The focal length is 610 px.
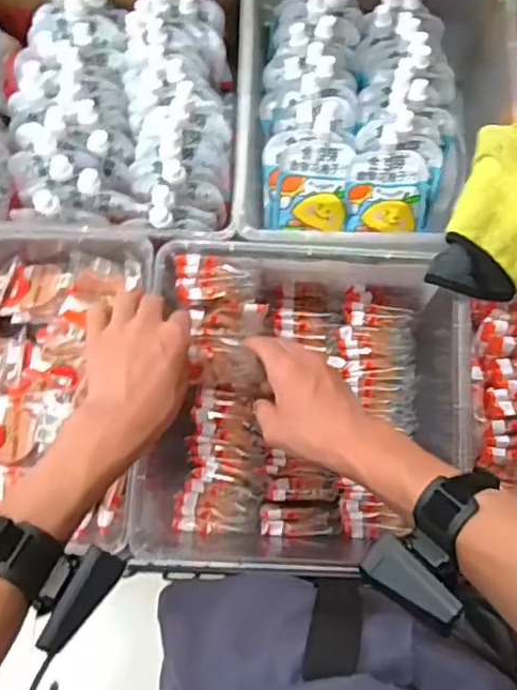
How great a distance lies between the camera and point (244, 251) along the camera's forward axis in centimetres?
61.0

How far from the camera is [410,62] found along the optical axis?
0.619 m

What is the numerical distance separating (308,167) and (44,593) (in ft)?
1.545

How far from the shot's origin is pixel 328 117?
657 mm

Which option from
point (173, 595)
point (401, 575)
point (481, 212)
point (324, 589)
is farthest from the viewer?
point (481, 212)

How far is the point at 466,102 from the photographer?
0.727 metres

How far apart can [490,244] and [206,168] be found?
0.301 metres

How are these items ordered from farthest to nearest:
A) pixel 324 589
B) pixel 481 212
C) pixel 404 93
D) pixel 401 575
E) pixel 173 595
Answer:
pixel 404 93 > pixel 481 212 > pixel 173 595 > pixel 324 589 > pixel 401 575

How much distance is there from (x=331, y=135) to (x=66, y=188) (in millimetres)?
290

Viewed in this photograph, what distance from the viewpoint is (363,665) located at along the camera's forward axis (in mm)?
374

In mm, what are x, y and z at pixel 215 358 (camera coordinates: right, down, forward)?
(-42, 13, 627)

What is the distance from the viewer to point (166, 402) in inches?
20.16

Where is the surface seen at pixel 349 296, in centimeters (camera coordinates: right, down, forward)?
(10.1, -5.3, 66.6)

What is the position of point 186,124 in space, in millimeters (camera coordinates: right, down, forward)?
(-74, -230, 641)

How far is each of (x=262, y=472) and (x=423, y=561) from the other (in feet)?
0.893

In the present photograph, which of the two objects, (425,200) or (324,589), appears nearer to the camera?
(324,589)

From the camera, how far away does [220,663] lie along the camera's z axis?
40.1 centimetres

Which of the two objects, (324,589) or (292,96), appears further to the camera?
(292,96)

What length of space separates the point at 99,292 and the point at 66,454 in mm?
220

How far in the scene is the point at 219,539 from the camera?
63.2 cm

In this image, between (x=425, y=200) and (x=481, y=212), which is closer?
(x=481, y=212)

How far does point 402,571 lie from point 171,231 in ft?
1.309

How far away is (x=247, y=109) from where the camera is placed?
24.53 inches
